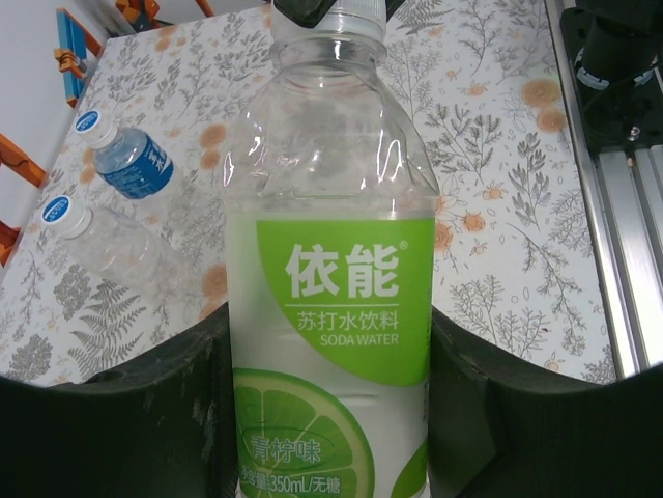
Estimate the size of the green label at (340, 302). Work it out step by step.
Physical size: about 3.7 cm
Endpoints: (278, 303), (430, 302)
Size in the image = sqrt((430 - 278)^2 + (303 - 302)^2) = 152 px
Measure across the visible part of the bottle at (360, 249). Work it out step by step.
Physical size: about 5.2 cm
Endpoints: (226, 249), (433, 249)
Size in the image = 433 - 226 = 207 px
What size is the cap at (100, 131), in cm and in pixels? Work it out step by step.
Physical size: about 3.4 cm
Endpoints: (84, 113), (110, 142)
Size in the image = sqrt((110 - 84)^2 + (142 - 113)^2) = 39 px
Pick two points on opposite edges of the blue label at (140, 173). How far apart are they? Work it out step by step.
Physical size: about 6.0 cm
Endpoints: (119, 191), (165, 154)
Size in the image = sqrt((165 - 119)^2 + (191 - 154)^2) = 59 px
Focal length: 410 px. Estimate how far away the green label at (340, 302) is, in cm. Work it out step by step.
Distance = focal length * physical size / size in the image = 410 * 3.7 / 152 = 10.0 cm
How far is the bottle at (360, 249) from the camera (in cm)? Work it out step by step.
Distance = focal length * physical size / size in the image = 410 * 5.2 / 207 = 10.3 cm
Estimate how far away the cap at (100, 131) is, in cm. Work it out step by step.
Distance = focal length * physical size / size in the image = 410 * 3.4 / 39 = 35.7 cm
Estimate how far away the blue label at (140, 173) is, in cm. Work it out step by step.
Distance = focal length * physical size / size in the image = 410 * 6.0 / 59 = 41.7 cm
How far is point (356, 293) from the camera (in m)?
0.093
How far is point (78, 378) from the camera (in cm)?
44.8
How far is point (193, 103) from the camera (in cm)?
59.2
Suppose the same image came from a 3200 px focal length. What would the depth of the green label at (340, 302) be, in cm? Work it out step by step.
Distance = focal length * physical size / size in the image = 3200 * 3.7 / 152 = 77.9 cm
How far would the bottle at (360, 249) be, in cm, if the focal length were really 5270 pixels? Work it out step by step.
Distance = focal length * physical size / size in the image = 5270 * 5.2 / 207 = 132.4 cm
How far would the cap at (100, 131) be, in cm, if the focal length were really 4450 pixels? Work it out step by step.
Distance = focal length * physical size / size in the image = 4450 * 3.4 / 39 = 387.9 cm
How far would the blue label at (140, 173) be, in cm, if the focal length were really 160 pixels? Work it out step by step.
Distance = focal length * physical size / size in the image = 160 * 6.0 / 59 = 16.3 cm
